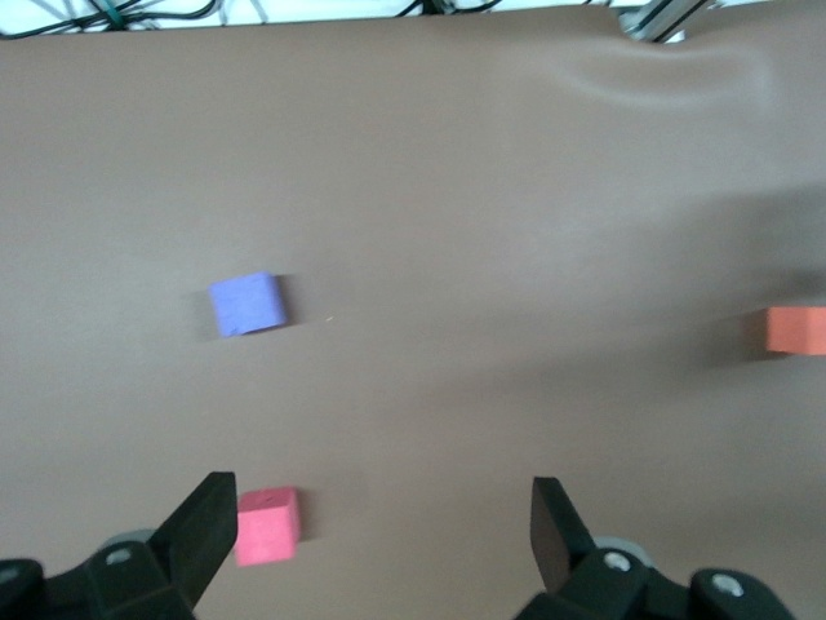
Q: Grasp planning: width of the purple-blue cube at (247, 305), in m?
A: approx. 0.070 meters
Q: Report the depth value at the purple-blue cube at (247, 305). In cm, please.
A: approx. 54.0 centimeters
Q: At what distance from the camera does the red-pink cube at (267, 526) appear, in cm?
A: approx. 54.8 centimeters
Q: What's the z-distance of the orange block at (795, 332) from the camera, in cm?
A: approx. 63.4 centimeters
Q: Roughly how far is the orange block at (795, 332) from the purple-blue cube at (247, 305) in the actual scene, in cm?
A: approx. 67.5 centimeters
